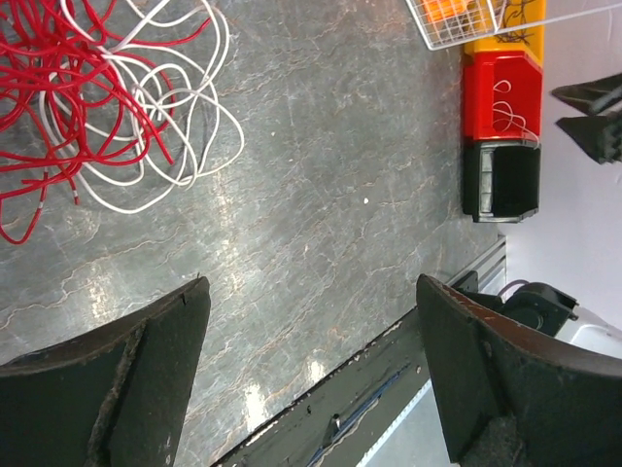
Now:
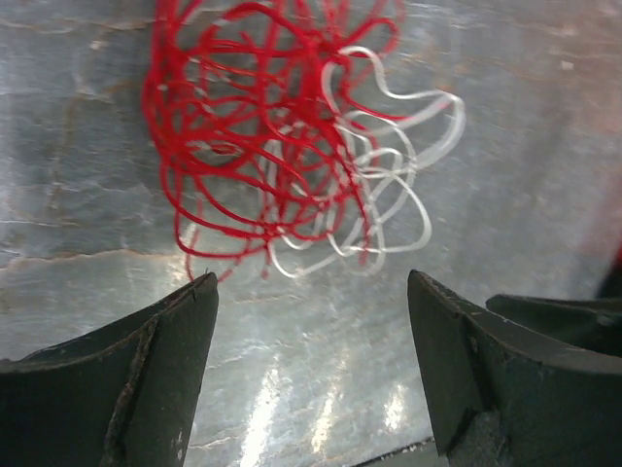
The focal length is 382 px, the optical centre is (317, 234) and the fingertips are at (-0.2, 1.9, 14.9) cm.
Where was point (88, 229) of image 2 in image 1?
out of view
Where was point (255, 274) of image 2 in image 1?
[96, 229]
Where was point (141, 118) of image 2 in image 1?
out of view
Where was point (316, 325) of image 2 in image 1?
[192, 264]
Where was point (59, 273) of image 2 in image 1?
out of view
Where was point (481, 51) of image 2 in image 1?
out of view
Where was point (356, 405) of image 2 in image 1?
[277, 333]
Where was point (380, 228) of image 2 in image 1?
[211, 153]
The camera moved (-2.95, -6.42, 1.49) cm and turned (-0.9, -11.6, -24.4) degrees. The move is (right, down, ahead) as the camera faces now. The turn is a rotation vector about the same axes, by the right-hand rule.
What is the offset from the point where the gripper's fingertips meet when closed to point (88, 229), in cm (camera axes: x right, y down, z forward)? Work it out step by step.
Same point in image 1: out of view, so can't triangulate
Depth ≈ 14.7 cm
Right of the camera = (x - centre x) * depth / focal length = (88 - 317) * 14.7 / 382 = -8.8 cm
Down from the camera = (y - centre y) * depth / focal length = (229 - 234) * 14.7 / 382 = -0.2 cm
Offset = (right, down, depth) - fingertips = (-8.8, -0.2, 14.7) - (-0.2, 1.9, 14.9) = (-8.6, -2.1, -0.2) cm
Between the fingers? no
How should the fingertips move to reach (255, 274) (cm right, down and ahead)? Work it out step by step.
Same point in image 1: (96, 229)
Lens distortion: small
Corrected for the turn = (96, 229) rotated by (0.9, 11.6, 24.4) degrees = (208, 156)
Disparity in y = 156 - 274 = -118 px
Pixels from centre = 156 - 234 = -78 px
Depth = (focal length * move down - pixels from centre * move ahead) / disparity = (382 * (-6.42) - (-78) * 1.49) / (-118) = (-2452.44 - (-116.22)) / (-118) = -2336.22 / (-118) = 19.8 cm
Right of the camera = (x - centre x) * depth / focal length = (255 - 317) * 19.8 / 382 = -3.2 cm
Down from the camera = (y - centre y) * depth / focal length = (274 - 234) * 19.8 / 382 = 2.1 cm
Offset = (right, down, depth) - fingertips = (-3.2, 2.1, 19.8) - (-0.2, 1.9, 14.9) = (-3.0, 0.2, 4.9) cm
Between the fingers? no
